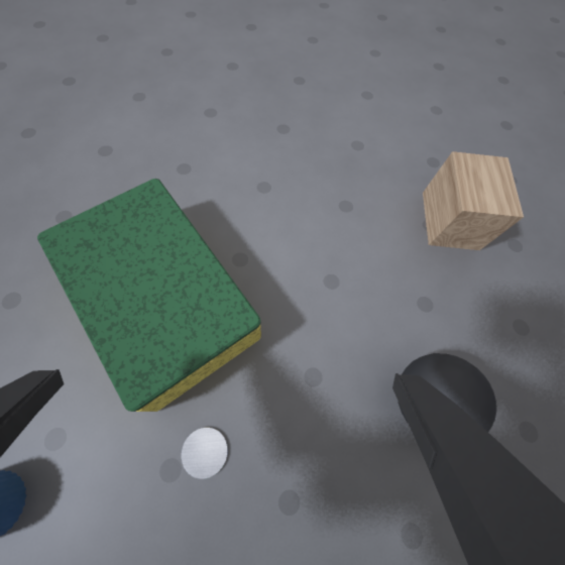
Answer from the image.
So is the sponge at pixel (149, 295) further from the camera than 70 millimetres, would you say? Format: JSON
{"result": true}
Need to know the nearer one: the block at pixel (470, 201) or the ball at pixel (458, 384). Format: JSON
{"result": "ball"}
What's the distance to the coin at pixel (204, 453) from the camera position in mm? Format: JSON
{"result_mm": 154}
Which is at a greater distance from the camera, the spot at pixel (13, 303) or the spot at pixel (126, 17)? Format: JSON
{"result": "spot at pixel (126, 17)"}
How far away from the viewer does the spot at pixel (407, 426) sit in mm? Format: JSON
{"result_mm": 166}
